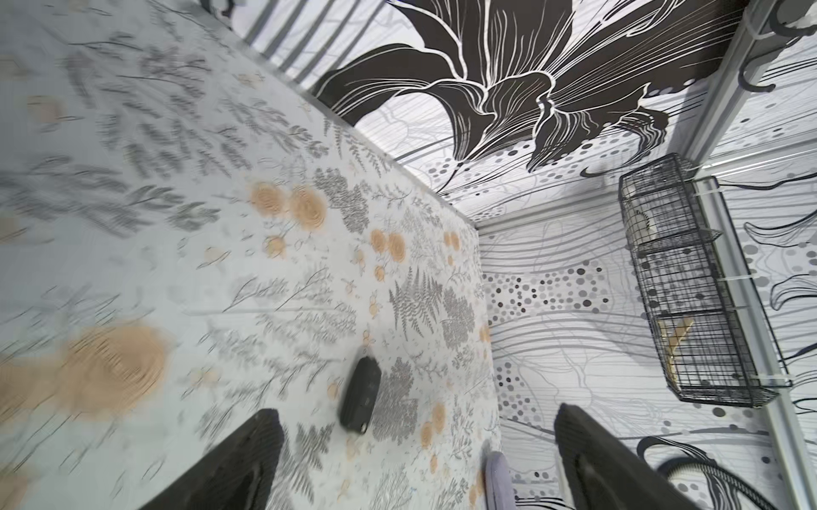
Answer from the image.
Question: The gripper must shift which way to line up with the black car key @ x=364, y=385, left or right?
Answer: Left.

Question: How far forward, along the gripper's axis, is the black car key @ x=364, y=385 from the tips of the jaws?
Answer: 5.8 inches.

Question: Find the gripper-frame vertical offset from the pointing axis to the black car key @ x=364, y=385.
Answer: 6.3 inches down.

